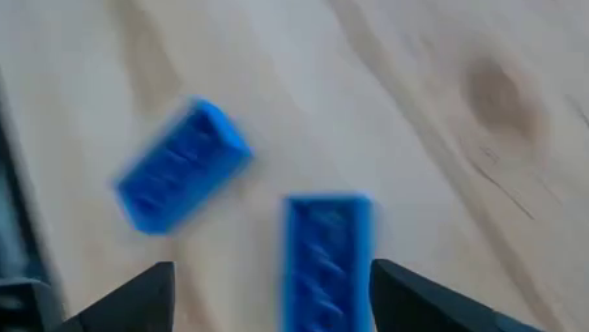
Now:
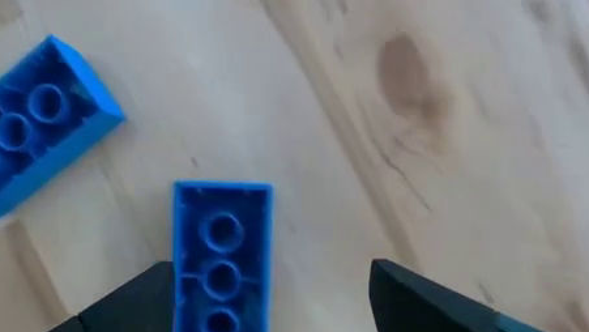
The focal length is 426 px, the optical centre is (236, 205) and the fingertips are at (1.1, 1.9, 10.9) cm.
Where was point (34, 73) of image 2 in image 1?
[190, 126]
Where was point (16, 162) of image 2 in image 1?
[174, 191]
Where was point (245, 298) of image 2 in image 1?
[345, 294]
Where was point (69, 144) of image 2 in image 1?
[211, 175]
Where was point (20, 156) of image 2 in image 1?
[177, 187]
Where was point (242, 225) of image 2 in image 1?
[344, 232]
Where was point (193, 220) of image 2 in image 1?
[302, 229]
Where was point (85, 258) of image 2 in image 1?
[223, 264]
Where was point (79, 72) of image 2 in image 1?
[217, 123]
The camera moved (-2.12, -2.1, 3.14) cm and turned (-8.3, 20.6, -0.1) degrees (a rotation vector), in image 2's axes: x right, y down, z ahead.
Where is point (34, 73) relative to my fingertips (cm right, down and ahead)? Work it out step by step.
In image 1: (190, 126)
Lens distortion: small
Without the rotation = (190, 126) rotated by (8.3, -20.6, 0.1) degrees = (15, 46)
Parallax in y = 46 - 73 = -27 px
Pixels from centre = 46 - 205 = -159 px
Depth = (focal length × move down - pixels from centre × move ahead) / parallax = (426 × (-2.1) - (-159) × 3.14) / (-27) = (-894.6 - (-499.26)) / (-27) = -395.34 / (-27) = 14.6 cm
Right of the camera = (x - centre x) × depth / focal length = (34 - 236) × 14.6 / 426 = -6.9 cm
Down from the camera = (y - centre y) × depth / focal length = (73 - 205) × 14.6 / 426 = -4.5 cm
Offset = (right, down, depth) - fingertips = (-6.9, -4.5, 14.6) - (1.1, 1.9, 10.9) = (-8.0, -6.4, 3.7) cm
Is that point where the fingertips would close? no
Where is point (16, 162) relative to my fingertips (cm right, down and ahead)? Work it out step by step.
In image 1: (174, 191)
Lens distortion: small
Without the rotation = (174, 191) rotated by (8.3, -20.6, 0.1) degrees = (-2, 121)
Parallax in y = 121 - 162 = -41 px
Pixels from centre = 121 - 205 = -84 px
Depth = (focal length × move down - pixels from centre × move ahead) / parallax = (426 × (-2.1) - (-84) × 3.14) / (-41) = (-894.6 - (-263.76)) / (-41) = -630.84 / (-41) = 15.4 cm
Right of the camera = (x - centre x) × depth / focal length = (16 - 236) × 15.4 / 426 = -8.0 cm
Down from the camera = (y - centre y) × depth / focal length = (162 - 205) × 15.4 / 426 = -1.6 cm
Offset = (right, down, depth) - fingertips = (-8.0, -1.6, 15.4) - (1.1, 1.9, 10.9) = (-9.1, -3.5, 4.5) cm
Is that point where the fingertips would close? no
